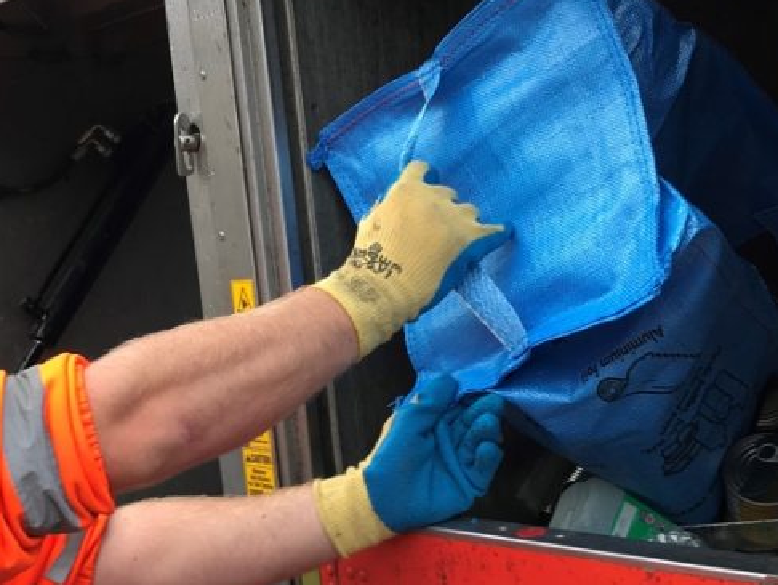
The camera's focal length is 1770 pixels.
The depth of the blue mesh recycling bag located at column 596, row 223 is 1.35 metres.
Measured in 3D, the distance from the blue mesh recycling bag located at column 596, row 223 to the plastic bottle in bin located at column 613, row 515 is 0.26 metres.
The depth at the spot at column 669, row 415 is 1.38 metres.
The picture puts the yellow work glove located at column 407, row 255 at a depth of 1.42 metres.
